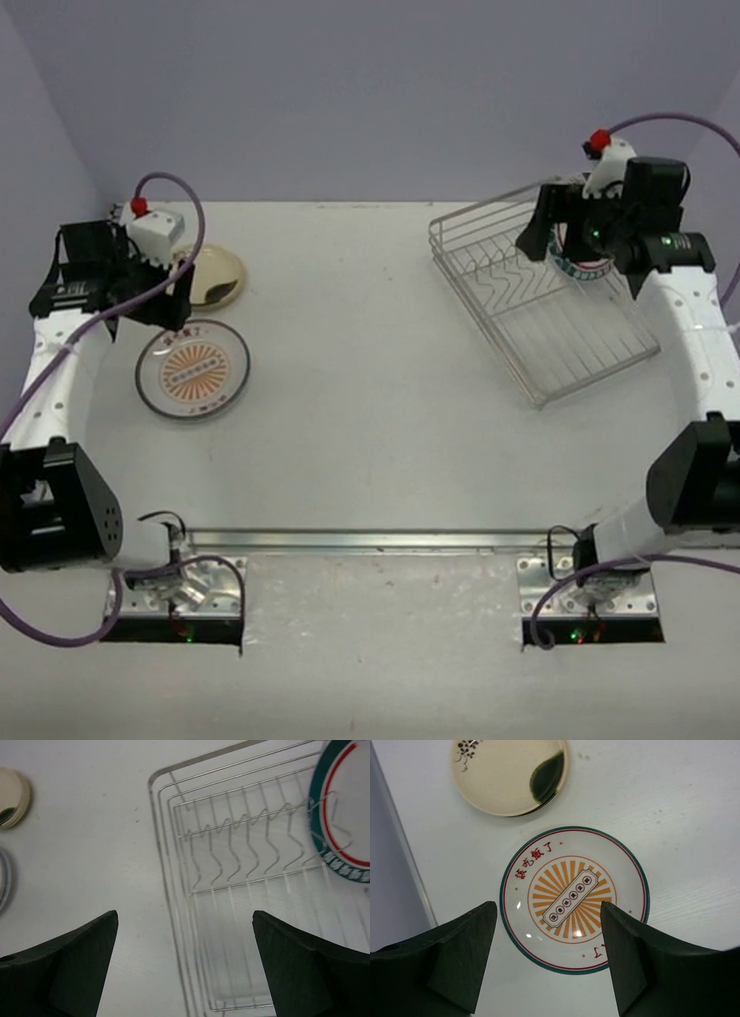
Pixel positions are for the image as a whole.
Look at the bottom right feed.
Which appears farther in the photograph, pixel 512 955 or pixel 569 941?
pixel 512 955

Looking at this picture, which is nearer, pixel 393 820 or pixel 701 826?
pixel 701 826

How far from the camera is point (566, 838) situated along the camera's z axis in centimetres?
30.5

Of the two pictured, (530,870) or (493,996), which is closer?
(530,870)

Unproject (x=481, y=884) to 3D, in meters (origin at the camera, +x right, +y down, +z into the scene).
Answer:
(-0.116, 0.005, 0.346)

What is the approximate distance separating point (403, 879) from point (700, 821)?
18.11 inches

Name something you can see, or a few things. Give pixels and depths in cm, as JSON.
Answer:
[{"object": "small cream plate", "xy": [508, 775], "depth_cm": 31.1}]

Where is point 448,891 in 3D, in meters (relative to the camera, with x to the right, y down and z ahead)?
(-0.170, 0.016, 0.353)

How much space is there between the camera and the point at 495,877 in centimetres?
34.3

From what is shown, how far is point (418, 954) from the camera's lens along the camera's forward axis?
66 millimetres

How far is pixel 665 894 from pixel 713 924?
3.10 inches

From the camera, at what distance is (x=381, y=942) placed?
31.0 centimetres

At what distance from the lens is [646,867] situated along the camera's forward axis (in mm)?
318

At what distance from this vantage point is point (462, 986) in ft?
0.314

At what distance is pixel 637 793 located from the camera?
313 millimetres

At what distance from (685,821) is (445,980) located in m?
0.337

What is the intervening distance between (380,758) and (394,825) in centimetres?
10.1

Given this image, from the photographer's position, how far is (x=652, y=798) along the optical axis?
311mm
